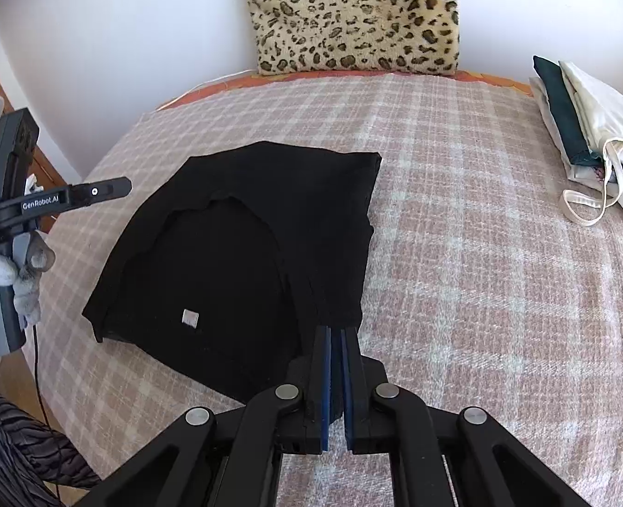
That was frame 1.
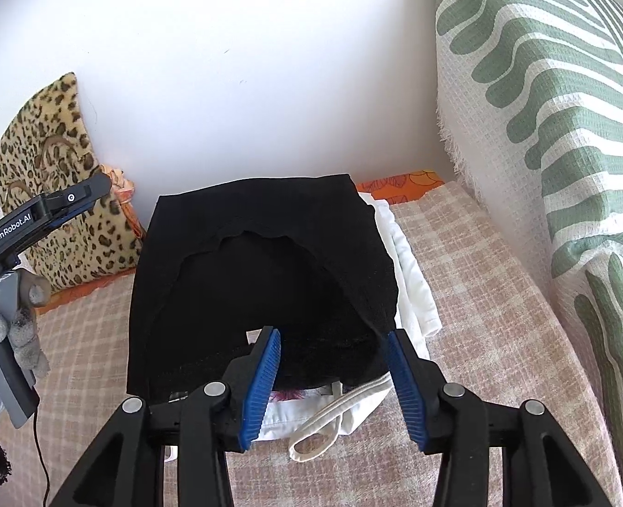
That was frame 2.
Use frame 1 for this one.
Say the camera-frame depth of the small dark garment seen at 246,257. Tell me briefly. 200 millimetres from the camera.
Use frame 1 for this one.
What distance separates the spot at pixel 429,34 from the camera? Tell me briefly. Looks like 307 millimetres.
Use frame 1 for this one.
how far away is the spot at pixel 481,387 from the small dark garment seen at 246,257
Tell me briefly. 173 millimetres or so.
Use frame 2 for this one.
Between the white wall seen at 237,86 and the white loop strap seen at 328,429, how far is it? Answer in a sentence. It comes to 426 millimetres.
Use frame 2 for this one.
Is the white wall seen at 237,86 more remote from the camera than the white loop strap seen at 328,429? Yes
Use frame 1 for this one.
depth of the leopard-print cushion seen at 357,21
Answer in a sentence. It's 345 millimetres away.
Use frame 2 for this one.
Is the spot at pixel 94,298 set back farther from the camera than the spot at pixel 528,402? Yes
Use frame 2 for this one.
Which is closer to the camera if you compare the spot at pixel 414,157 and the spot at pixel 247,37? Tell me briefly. Should be the spot at pixel 247,37.
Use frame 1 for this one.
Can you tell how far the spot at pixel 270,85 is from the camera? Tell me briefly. Maybe 425 millimetres.
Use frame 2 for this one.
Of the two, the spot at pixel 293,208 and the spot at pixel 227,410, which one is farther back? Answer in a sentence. The farther one is the spot at pixel 293,208.
